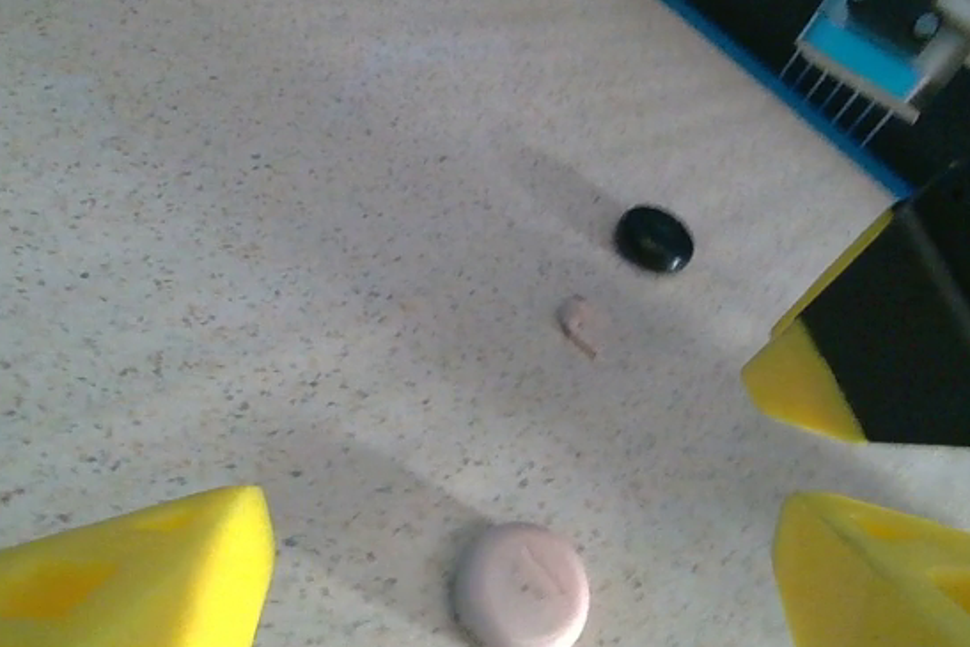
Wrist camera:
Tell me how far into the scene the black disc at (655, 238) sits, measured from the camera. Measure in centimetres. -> 41.0 centimetres
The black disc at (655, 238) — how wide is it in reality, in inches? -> 1.9 inches
